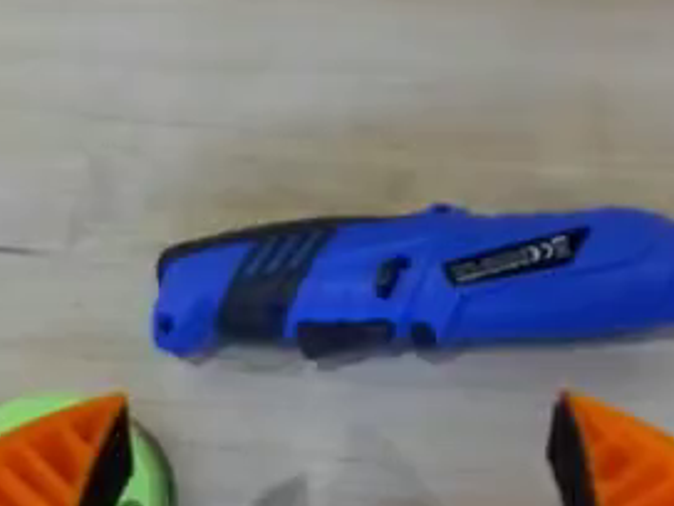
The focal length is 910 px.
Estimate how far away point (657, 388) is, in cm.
34.1
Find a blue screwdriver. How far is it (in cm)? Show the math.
Pixel: (437, 284)
Endpoints: (456, 210), (467, 348)
Span in pixels = √((467 - 456)² + (348 - 210)²) = 138 px
Physical span ≈ 5.1 cm
Distance = focal length · physical span / span in pixels = 910 · 5.1 / 138 = 33.6 cm
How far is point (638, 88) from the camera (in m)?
0.377
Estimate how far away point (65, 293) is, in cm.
37.7
